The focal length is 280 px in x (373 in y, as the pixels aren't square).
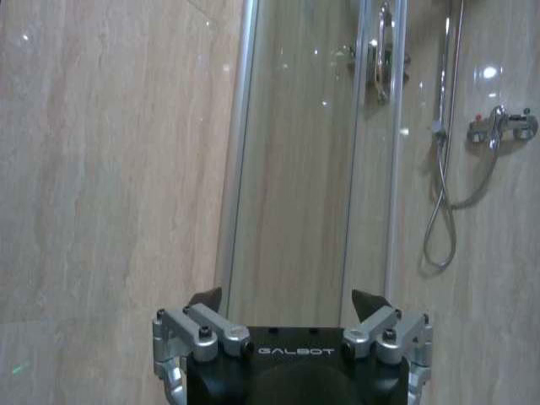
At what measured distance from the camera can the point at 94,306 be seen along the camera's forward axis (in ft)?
1.83

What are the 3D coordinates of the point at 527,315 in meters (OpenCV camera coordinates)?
(0.875, 0.289, 0.950)

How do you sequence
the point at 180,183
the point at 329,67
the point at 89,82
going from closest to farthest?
the point at 89,82
the point at 329,67
the point at 180,183

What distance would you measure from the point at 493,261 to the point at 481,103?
478mm

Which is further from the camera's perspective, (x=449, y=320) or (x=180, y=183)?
(x=449, y=320)

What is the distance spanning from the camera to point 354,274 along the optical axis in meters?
0.54

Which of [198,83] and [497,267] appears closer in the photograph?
[198,83]

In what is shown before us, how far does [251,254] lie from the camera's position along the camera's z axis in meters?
0.72

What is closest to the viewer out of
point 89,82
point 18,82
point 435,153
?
point 18,82

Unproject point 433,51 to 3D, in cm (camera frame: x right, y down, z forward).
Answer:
(72.4, -52.5, 125.3)

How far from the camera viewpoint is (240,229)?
75.3 centimetres

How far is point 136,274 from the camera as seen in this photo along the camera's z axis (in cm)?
61.7

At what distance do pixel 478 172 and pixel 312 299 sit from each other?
91.8 centimetres

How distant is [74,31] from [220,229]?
45.2 centimetres

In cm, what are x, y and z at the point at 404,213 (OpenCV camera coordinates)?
(57.6, 3.0, 121.8)

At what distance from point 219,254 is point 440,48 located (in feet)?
3.91

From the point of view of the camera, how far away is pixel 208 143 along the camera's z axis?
0.74 metres

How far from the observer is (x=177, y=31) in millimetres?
670

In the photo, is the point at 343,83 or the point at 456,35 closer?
the point at 343,83

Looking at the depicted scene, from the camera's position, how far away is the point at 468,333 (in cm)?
104.3

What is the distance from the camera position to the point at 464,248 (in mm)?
1085

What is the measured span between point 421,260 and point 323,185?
800 millimetres

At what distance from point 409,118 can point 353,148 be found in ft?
2.76
